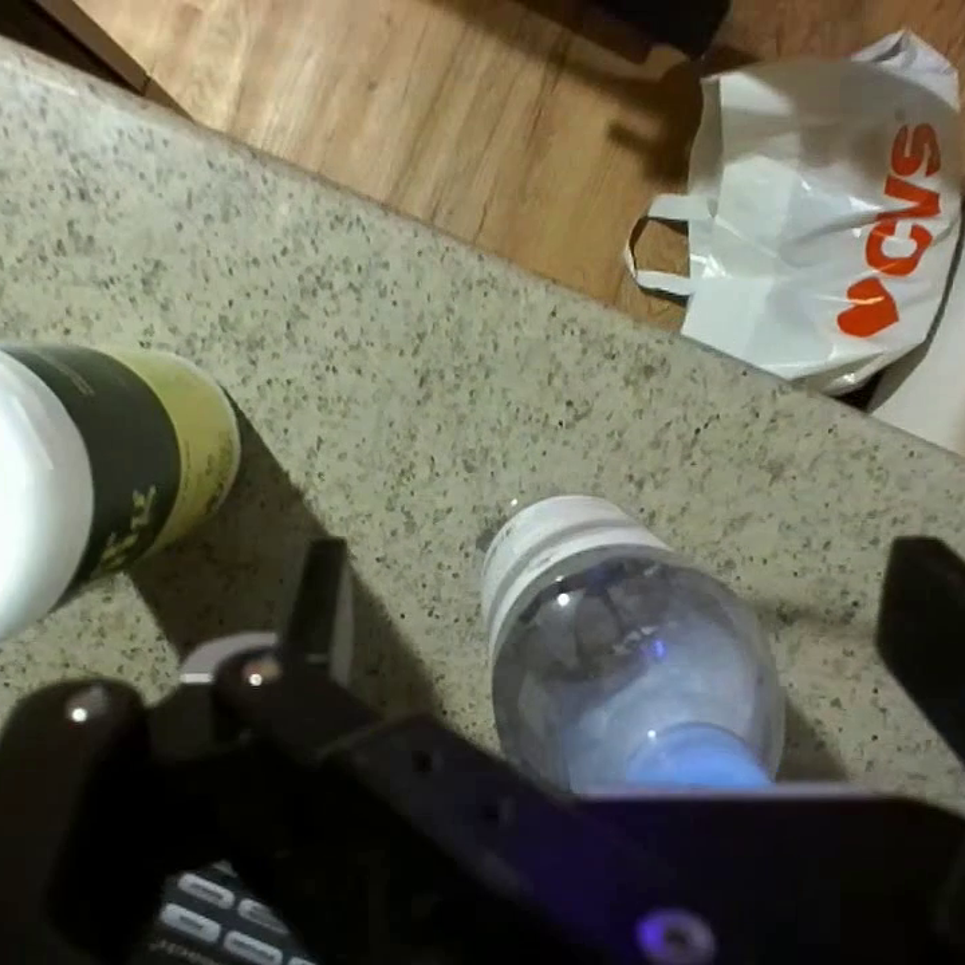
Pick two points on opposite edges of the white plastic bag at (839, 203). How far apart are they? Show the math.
Actual size: about 30.1 cm
Edges: (696, 136), (952, 256)
Apparent size = sqrt((952 - 696)^2 + (256 - 136)^2) = 283 px
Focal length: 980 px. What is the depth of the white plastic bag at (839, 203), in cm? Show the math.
Distance from the camera = focal length * actual size / apparent size = 980 * 30.1 / 283 = 104.2 cm
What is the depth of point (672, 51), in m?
1.240
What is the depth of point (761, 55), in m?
1.246
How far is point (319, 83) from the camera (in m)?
1.248
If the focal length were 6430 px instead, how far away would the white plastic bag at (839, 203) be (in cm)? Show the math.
Distance from the camera = focal length * actual size / apparent size = 6430 * 30.1 / 283 = 683.9 cm
